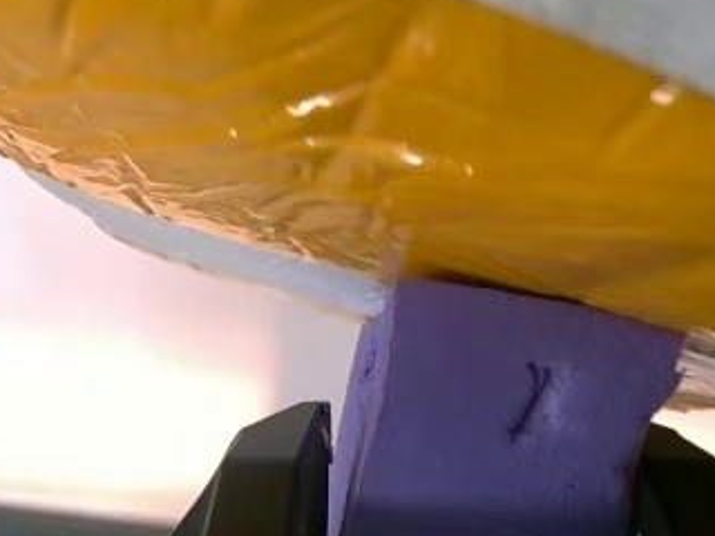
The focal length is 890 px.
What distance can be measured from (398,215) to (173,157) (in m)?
0.019

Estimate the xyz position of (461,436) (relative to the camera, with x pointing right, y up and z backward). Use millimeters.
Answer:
(9, -14, -73)

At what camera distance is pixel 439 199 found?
0.063m

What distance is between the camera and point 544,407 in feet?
0.238

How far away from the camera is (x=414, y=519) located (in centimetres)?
7.5

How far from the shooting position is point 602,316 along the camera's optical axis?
0.070m

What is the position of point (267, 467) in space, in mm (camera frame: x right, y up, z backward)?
(-8, -18, -77)

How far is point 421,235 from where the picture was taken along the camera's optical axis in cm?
6.5

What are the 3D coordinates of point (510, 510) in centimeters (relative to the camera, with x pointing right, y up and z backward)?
(1.3, -2.1, -7.5)

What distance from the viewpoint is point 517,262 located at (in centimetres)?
6.5

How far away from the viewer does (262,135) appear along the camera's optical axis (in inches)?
2.54

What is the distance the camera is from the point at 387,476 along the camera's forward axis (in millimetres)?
74

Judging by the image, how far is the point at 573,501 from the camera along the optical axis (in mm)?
74
